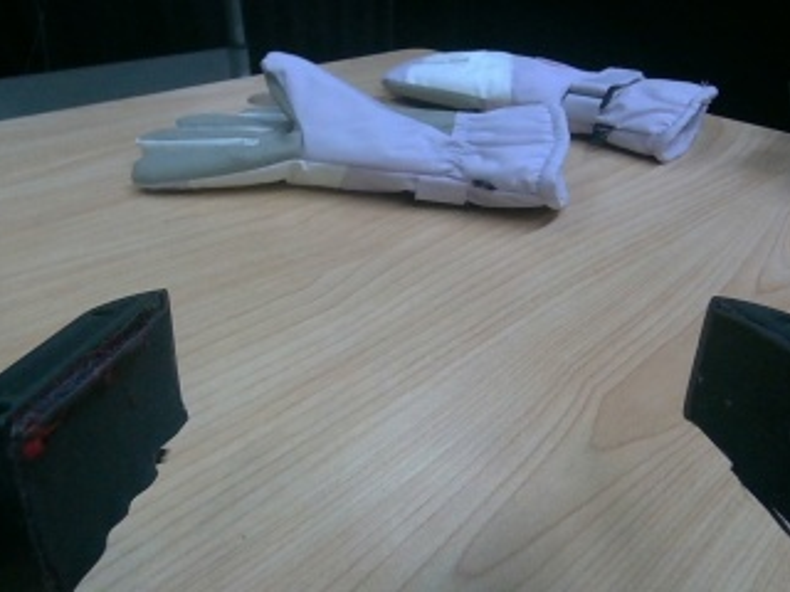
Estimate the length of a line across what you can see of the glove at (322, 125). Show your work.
Physical size ≈ 23.4 cm
Endpoints: (181, 119), (566, 138)
Size in the image = √((566 - 181)² + (138 - 119)²) = 385 px
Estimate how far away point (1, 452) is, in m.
0.05
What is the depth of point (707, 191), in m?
0.31
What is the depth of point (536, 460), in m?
0.16
